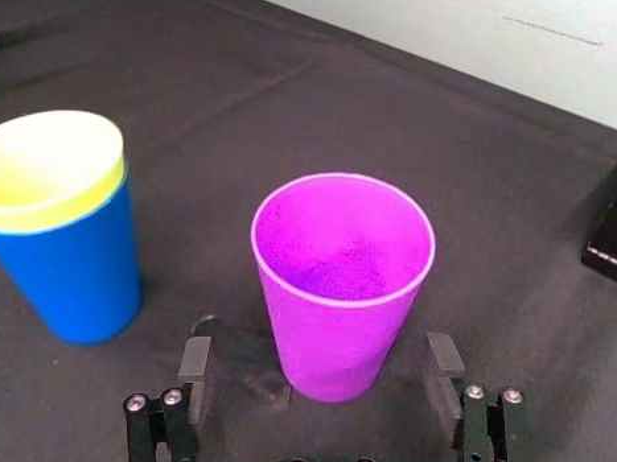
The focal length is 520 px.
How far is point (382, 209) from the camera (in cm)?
20.7
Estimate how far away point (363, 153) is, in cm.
36.0
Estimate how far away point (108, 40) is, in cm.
50.2
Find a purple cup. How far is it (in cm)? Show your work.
Pixel: (342, 243)
Endpoints: (327, 175), (376, 375)
Apparent span = sqrt((376 - 327)^2 + (375 - 175)^2) = 206 px
Real span: about 8.4 cm
Distance from the camera = focal length * real span / apparent span = 520 * 8.4 / 206 = 21.2 cm
